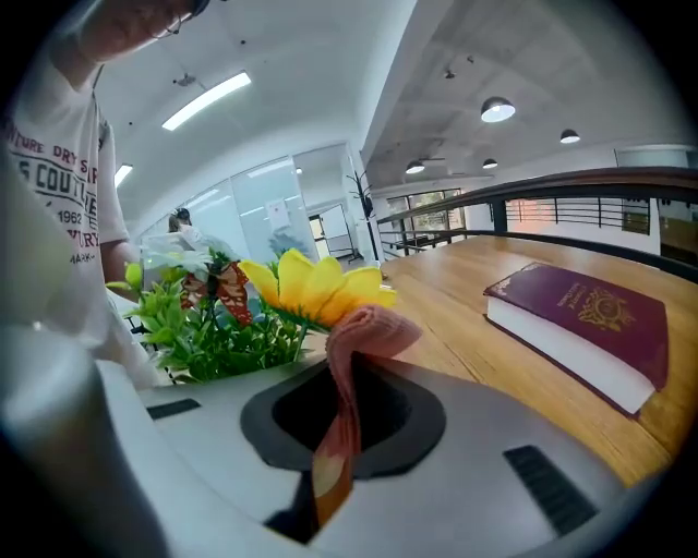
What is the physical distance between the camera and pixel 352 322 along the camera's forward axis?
91 mm

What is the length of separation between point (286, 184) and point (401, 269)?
8.327 feet

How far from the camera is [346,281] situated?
107 millimetres

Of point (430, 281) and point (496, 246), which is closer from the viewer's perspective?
point (430, 281)

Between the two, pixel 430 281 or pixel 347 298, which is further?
pixel 430 281

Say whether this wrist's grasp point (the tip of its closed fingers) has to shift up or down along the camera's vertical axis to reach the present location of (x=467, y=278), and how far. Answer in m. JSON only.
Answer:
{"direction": "up", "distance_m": 0.046}

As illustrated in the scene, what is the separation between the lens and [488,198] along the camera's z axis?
2.021 ft

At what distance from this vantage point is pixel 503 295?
0.523ft

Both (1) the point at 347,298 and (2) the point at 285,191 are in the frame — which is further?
(2) the point at 285,191

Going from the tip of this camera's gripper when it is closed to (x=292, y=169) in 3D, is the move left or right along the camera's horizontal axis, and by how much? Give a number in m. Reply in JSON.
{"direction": "left", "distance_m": 0.881}

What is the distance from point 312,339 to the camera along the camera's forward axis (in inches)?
10.19

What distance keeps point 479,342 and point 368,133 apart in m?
2.425

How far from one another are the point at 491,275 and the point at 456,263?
0.426ft

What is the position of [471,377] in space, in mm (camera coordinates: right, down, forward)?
(120, 101, 125)

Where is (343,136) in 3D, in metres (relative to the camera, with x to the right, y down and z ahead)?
(-0.109, -2.156, 2.123)

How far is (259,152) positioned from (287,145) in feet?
1.558

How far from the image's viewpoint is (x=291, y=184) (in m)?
2.290

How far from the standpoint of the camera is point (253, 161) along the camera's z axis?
2095mm

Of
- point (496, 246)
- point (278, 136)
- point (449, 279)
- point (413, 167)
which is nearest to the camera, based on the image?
point (449, 279)

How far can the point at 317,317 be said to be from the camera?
0.337 ft

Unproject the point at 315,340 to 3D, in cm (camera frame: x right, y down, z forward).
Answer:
(-5.6, 10.7, 25.6)

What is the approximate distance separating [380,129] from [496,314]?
2351 millimetres

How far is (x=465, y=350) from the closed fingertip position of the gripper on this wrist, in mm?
153

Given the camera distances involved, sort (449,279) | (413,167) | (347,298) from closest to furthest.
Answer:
(347,298) < (449,279) < (413,167)

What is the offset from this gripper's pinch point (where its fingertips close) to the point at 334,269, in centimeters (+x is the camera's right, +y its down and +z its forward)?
(-0.3, -5.7, 0.1)

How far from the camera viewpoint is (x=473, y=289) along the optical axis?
0.882ft

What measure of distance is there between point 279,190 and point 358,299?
2781 mm
